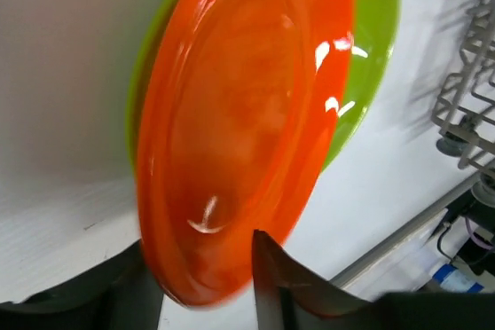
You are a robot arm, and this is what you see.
Query: To put the green plate at column 373, row 69 at the image centre by turning the camera, should the camera turn left or right?
(A) left (B) right
Result: (B)
Query: If the green plate at column 373, row 69 swapped spots with whatever lies at the centre of the frame, would the green plate at column 373, row 69 head left or right?
(A) left (B) right
Result: (A)
